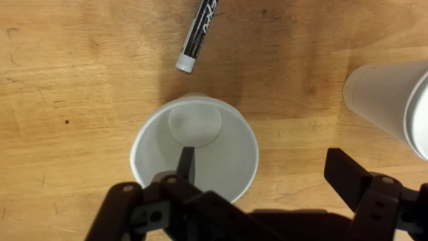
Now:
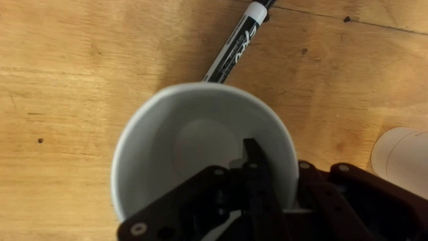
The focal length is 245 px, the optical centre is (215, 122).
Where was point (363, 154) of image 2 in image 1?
[336, 94]
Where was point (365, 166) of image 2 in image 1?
[339, 105]
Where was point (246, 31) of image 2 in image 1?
[208, 4]
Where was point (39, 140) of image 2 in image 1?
[66, 122]
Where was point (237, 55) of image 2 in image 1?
[204, 26]
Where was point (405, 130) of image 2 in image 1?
[368, 66]
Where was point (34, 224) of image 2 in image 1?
[75, 187]
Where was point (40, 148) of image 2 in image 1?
[68, 127]
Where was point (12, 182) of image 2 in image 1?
[53, 157]
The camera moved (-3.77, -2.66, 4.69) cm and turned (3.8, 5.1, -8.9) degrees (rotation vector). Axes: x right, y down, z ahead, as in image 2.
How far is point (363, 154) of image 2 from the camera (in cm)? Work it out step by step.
In image 1: (336, 94)
Lens distortion: small
Corrected for the turn = (336, 94) rotated by (-3.8, -5.1, 8.9) degrees = (311, 128)
Parallax in x = 311 − 363 = -52 px
Pixels from centre = 311 − 215 = 96 px
Depth = (focal length × move right − pixels from centre × move ahead) / parallax = (245 × (-3.77) − 96 × 4.69) / (-52) = (-923.65 − 450.24) / (-52) = -1373.89 / (-52) = 26.4 cm
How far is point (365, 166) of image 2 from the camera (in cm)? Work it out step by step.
In image 1: (339, 105)
Lens distortion: small
Corrected for the turn = (339, 105) rotated by (-3.8, -5.1, 8.9) degrees = (313, 139)
Parallax in x = 313 − 365 = -52 px
Pixels from centre = 313 − 215 = 98 px
Depth = (focal length × move right − pixels from centre × move ahead) / parallax = (245 × (-3.77) − 98 × 4.69) / (-52) = (-923.65 − 459.62) / (-52) = -1383.27 / (-52) = 26.6 cm
